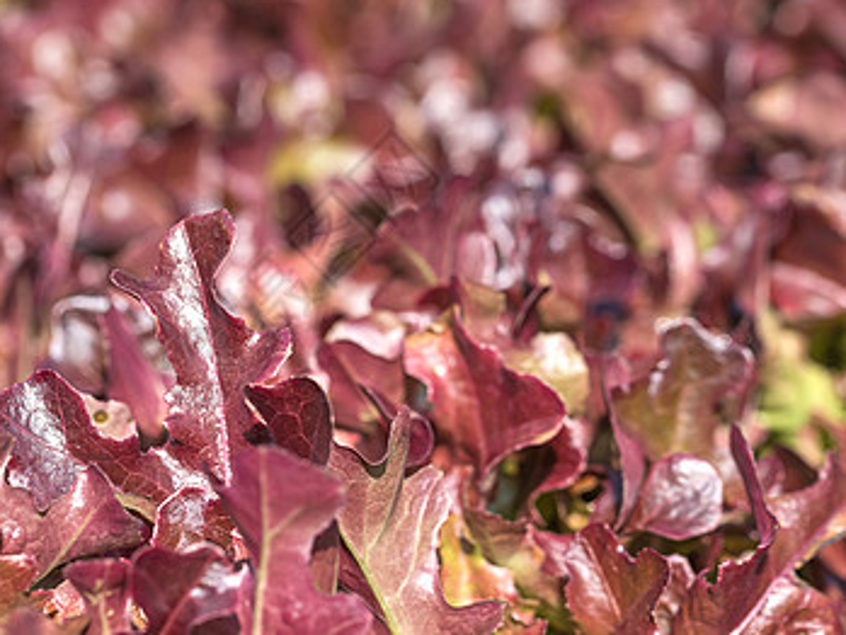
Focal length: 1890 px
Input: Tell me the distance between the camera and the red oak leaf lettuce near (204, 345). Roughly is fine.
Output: The red oak leaf lettuce near (204, 345) is at a depth of 573 millimeters.
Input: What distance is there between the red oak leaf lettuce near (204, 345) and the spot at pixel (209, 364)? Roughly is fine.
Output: As the crow flies, the red oak leaf lettuce near (204, 345) to the spot at pixel (209, 364) is 6 millimeters.
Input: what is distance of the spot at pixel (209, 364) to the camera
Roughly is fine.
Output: Seen from the camera, the spot at pixel (209, 364) lies at a depth of 575 millimeters.
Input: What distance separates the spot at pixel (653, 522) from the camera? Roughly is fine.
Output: Seen from the camera, the spot at pixel (653, 522) lies at a depth of 616 millimeters.
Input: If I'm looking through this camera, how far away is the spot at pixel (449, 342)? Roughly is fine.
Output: Measured from the camera, the spot at pixel (449, 342) is 627 millimeters away.
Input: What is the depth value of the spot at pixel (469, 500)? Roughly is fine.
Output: The distance from the camera to the spot at pixel (469, 500) is 635 millimeters.
